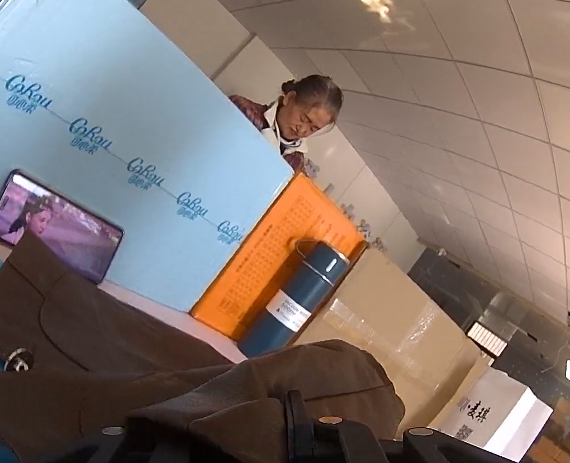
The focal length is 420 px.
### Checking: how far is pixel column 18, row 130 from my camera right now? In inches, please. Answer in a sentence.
Pixel column 18, row 130 has a depth from the camera of 14.0 in.

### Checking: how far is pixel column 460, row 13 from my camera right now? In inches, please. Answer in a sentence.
Pixel column 460, row 13 has a depth from the camera of 82.7 in.

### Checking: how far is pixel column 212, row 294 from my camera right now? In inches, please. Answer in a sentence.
Pixel column 212, row 294 has a depth from the camera of 25.5 in.

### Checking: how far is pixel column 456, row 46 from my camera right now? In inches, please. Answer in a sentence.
Pixel column 456, row 46 has a depth from the camera of 94.7 in.

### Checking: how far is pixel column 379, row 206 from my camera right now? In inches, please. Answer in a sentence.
Pixel column 379, row 206 has a depth from the camera of 226.8 in.

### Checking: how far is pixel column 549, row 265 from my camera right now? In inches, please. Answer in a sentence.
Pixel column 549, row 265 has a depth from the camera of 153.0 in.

